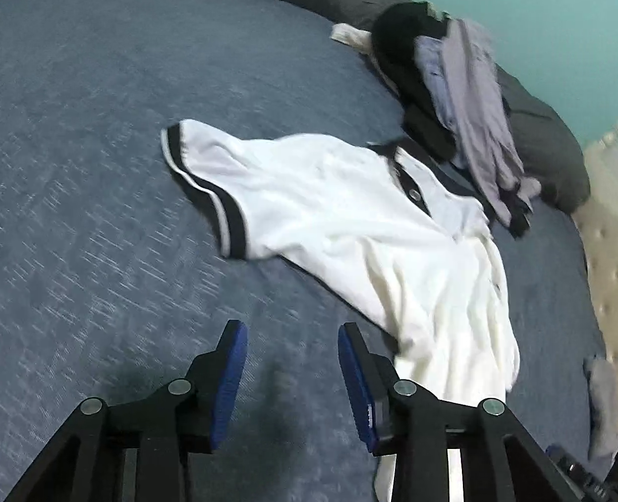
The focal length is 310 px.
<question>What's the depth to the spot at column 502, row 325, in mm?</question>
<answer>350 millimeters.</answer>
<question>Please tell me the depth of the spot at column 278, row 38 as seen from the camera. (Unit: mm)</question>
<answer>460 millimeters.</answer>
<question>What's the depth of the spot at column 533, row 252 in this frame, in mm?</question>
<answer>621 millimeters.</answer>
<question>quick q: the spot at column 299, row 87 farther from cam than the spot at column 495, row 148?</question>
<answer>No.</answer>
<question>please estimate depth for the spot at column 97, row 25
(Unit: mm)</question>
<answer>263 millimeters.</answer>
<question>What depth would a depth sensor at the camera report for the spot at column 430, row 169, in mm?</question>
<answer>452 millimeters.</answer>
